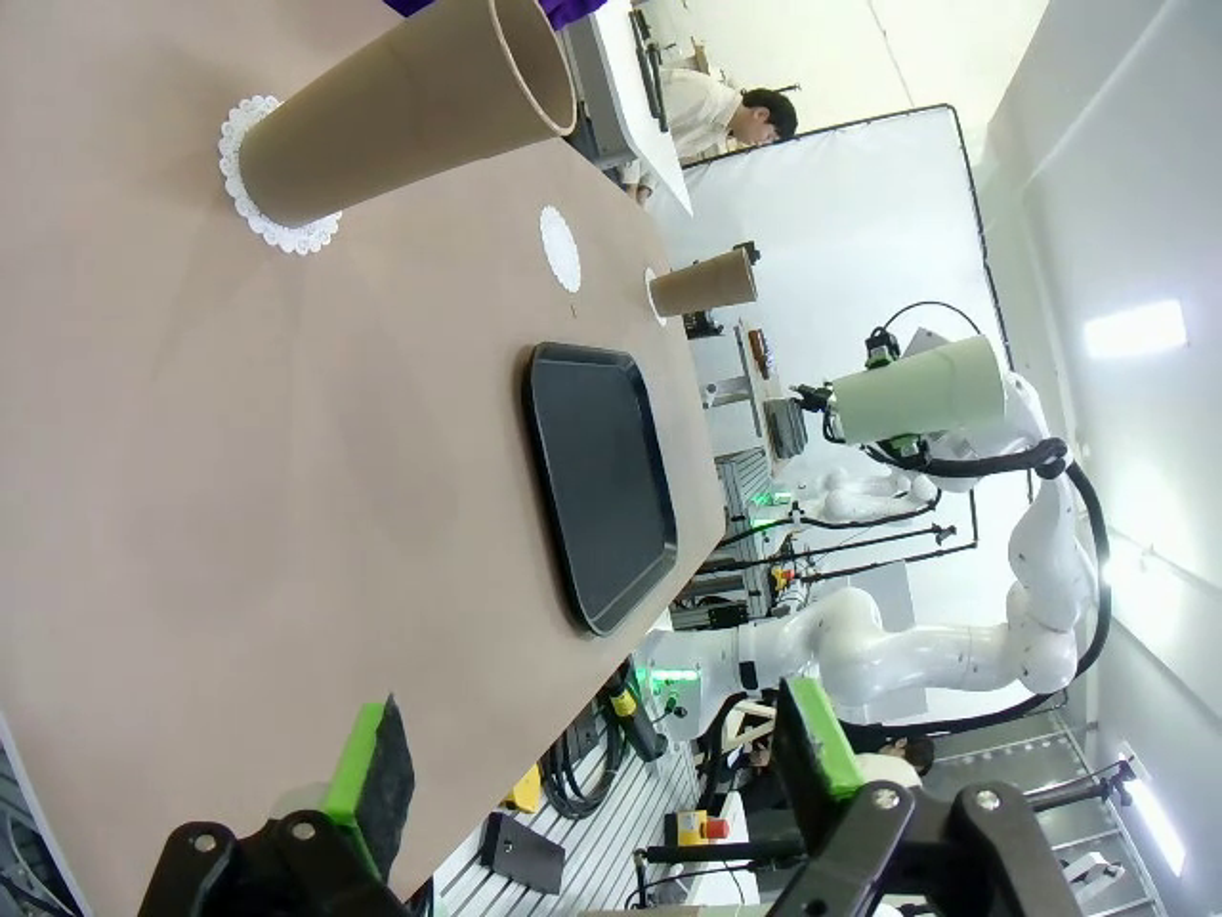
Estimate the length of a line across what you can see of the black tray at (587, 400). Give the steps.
Real span ≈ 26.6 cm
Edges: (573, 346), (631, 607)
Apparent span = √((631 − 573)² + (607 − 346)²) = 267 px
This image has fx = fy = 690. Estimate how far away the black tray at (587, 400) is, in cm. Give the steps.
Distance from the camera = focal length × real span / apparent span = 690 × 26.6 / 267 = 68.7 cm
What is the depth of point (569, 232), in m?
0.77
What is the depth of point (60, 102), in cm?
18.9
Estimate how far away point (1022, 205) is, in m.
3.37
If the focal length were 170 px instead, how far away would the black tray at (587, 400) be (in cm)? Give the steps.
Distance from the camera = focal length × real span / apparent span = 170 × 26.6 / 267 = 16.9 cm
